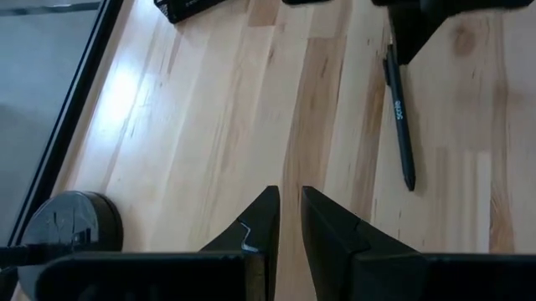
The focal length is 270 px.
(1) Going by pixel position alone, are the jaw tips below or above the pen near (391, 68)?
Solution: Below
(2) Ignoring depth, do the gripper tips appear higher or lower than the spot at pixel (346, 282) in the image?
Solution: Higher
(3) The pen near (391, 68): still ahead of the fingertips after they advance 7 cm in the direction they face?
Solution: Yes
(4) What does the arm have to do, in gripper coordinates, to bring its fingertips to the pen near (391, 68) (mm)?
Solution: Right by 108 mm / up by 43 mm / forward by 180 mm
